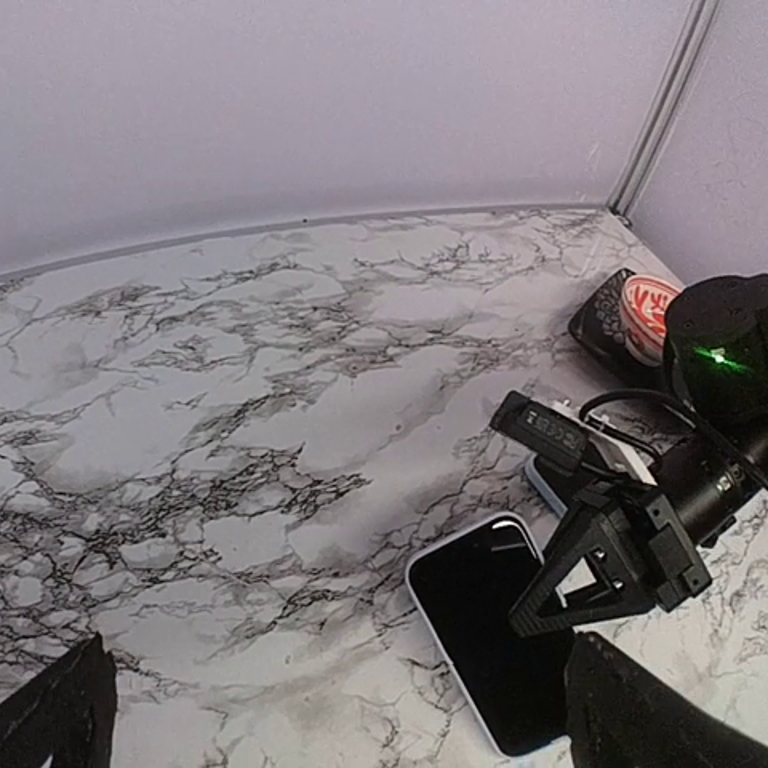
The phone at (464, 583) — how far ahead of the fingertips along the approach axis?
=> 7.6in
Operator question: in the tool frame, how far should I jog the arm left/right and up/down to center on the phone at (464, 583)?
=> right by 3.3in / down by 6.5in
